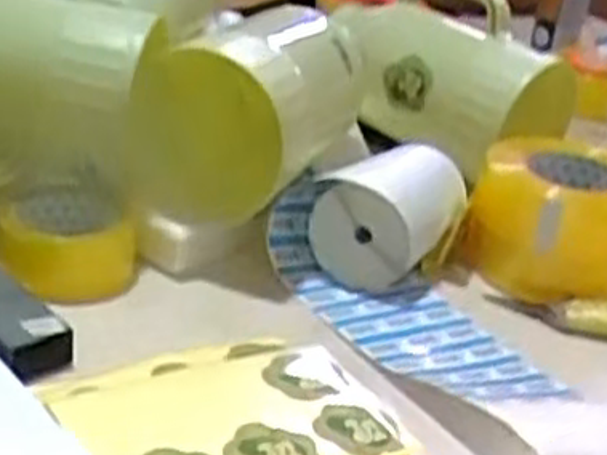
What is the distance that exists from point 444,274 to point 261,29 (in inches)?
9.24

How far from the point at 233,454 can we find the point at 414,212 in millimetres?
306

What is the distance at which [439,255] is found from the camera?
851 millimetres

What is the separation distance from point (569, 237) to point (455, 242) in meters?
0.086

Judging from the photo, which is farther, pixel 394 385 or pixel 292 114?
pixel 292 114

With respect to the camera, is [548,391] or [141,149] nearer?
[548,391]

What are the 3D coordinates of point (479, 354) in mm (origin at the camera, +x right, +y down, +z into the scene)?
(123, 89, 760)

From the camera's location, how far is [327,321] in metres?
0.778

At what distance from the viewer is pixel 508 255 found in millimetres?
854

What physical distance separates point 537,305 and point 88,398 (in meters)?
0.351

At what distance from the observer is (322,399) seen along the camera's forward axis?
25.70 inches

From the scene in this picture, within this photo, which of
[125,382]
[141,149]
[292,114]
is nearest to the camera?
[125,382]

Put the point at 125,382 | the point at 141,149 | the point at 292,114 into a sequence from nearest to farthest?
1. the point at 125,382
2. the point at 292,114
3. the point at 141,149

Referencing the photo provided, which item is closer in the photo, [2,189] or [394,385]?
[394,385]

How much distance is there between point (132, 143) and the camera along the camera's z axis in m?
0.849

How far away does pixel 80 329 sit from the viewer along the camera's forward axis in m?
0.697

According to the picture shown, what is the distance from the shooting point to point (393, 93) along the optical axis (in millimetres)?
981

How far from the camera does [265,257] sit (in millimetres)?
870

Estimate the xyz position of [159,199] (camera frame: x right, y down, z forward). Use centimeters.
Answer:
(-12.7, -2.5, 95.3)

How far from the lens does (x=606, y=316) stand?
0.802 m

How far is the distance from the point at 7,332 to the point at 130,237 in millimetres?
145

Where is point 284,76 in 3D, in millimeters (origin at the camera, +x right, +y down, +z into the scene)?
(-14, -112, 808)

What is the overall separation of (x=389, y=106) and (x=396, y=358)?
0.345 m
